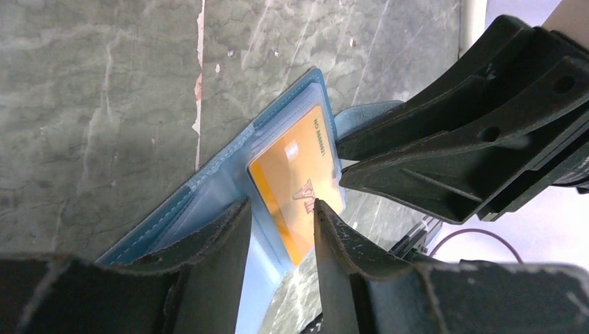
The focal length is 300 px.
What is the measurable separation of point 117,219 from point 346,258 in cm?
8.2

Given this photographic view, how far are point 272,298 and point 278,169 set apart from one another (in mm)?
96

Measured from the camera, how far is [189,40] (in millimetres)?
110

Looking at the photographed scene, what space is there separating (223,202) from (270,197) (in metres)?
0.03

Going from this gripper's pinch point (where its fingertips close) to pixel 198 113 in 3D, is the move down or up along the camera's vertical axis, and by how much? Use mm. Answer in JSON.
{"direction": "up", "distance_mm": 40}

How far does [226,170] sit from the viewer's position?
134mm

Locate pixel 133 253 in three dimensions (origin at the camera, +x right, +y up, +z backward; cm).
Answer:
(-6.0, -3.2, -11.1)

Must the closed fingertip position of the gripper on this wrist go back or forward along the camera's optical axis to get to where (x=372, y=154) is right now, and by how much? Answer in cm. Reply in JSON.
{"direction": "forward", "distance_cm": 5.0}

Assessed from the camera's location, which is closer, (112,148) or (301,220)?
(112,148)

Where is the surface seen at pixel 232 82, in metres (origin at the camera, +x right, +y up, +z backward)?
(-0.027, 0.038, -0.130)

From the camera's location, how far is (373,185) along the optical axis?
0.598 feet

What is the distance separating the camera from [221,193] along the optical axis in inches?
5.31

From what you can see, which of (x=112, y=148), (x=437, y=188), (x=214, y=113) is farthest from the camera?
(x=437, y=188)

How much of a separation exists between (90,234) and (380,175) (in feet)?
0.47

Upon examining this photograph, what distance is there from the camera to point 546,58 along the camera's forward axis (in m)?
0.15

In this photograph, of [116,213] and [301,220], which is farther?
[301,220]

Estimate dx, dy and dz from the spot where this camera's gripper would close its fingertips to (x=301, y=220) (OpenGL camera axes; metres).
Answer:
(0.010, -0.013, -0.027)

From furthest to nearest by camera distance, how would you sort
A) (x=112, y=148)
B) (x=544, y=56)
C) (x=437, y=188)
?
1. (x=437, y=188)
2. (x=544, y=56)
3. (x=112, y=148)

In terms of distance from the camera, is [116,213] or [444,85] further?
[444,85]

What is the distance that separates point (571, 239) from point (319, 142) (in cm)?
64.3

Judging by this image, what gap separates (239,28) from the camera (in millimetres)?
127

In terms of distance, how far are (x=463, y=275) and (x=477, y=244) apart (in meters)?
0.74

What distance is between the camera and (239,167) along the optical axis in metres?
0.14

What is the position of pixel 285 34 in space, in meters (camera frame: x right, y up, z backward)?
(-0.004, 0.066, -0.148)

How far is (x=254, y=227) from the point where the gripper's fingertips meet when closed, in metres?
0.02

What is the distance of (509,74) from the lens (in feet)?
0.54

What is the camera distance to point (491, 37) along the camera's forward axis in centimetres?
16.2
